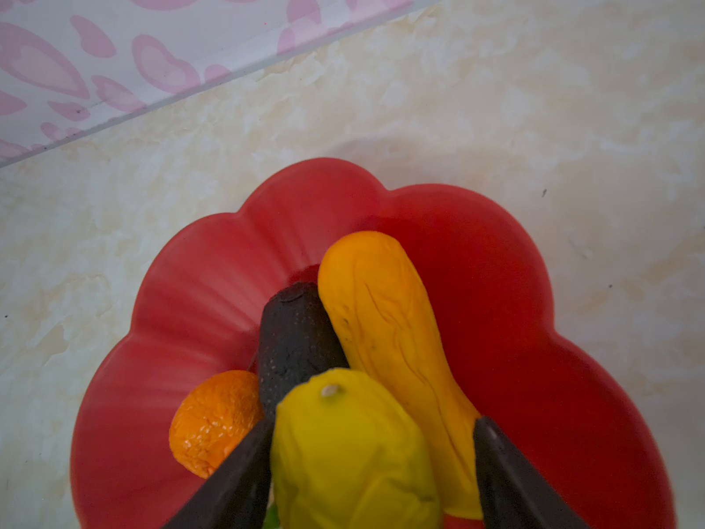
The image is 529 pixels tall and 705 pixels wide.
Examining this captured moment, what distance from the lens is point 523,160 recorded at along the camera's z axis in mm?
172

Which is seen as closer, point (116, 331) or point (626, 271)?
point (626, 271)

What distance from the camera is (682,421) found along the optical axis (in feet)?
0.384

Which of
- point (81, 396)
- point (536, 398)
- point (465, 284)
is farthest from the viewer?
point (81, 396)

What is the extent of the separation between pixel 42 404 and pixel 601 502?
37.6cm

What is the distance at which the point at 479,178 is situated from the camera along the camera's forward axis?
0.586 feet

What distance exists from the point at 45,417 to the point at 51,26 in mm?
323

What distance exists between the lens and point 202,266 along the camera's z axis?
182 millimetres

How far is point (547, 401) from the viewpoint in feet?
0.336

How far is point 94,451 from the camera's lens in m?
0.167

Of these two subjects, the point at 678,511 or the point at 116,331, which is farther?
the point at 116,331

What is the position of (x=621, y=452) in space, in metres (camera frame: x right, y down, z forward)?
(0.084, 0.055, 0.087)

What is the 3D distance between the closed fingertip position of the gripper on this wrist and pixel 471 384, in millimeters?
62

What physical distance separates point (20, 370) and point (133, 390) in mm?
197

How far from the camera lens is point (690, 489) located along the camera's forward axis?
11.1cm

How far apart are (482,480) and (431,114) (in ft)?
0.650

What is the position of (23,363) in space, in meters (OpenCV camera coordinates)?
(-0.292, 0.082, 0.283)

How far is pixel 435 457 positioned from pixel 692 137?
0.199 meters

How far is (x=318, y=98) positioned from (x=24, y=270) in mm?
344

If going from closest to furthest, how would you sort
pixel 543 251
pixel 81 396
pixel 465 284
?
pixel 465 284 → pixel 543 251 → pixel 81 396

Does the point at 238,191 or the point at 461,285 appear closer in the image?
the point at 461,285

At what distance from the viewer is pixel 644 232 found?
14.0cm

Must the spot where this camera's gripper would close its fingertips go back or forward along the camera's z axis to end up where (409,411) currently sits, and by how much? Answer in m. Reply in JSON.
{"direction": "forward", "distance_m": 0.017}

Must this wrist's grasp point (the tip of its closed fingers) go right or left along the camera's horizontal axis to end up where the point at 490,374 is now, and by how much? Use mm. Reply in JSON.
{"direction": "right", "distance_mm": 54}

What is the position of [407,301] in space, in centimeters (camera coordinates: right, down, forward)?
(2.3, 1.5, 12.2)

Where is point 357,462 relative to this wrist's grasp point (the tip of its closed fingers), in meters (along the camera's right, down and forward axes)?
(-0.004, 0.000, -0.013)

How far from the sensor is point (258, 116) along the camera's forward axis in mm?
266
